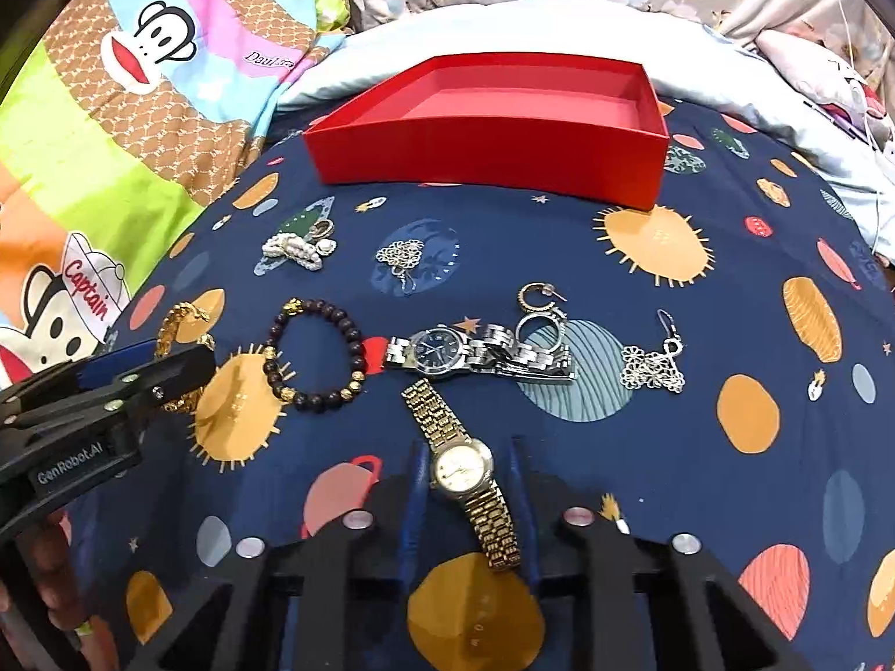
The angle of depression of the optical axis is 54 deg.
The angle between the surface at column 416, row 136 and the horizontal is 90 deg.
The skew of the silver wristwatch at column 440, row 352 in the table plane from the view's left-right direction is 8 deg.
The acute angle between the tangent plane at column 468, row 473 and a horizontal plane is 9 deg.
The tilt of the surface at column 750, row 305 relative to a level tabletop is 0 deg.
